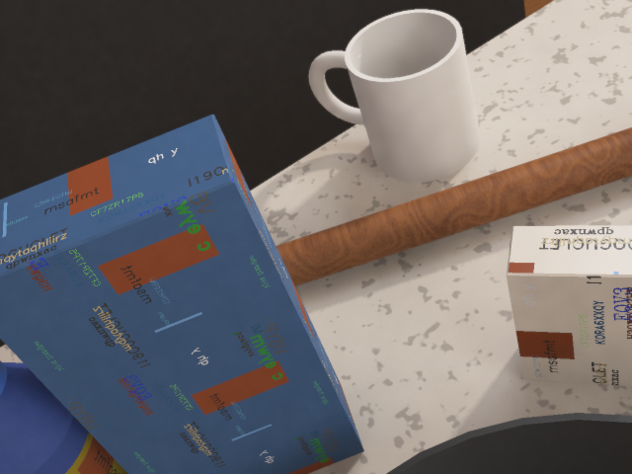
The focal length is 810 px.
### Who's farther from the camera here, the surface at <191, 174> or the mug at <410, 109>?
mug at <410, 109>

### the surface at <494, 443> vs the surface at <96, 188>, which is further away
surface at <494, 443>

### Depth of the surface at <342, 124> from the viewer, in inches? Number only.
35.2

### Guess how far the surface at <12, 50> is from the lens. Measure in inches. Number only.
26.4

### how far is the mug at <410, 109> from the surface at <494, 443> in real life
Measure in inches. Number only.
7.8

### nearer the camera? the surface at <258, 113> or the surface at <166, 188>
surface at <166, 188>

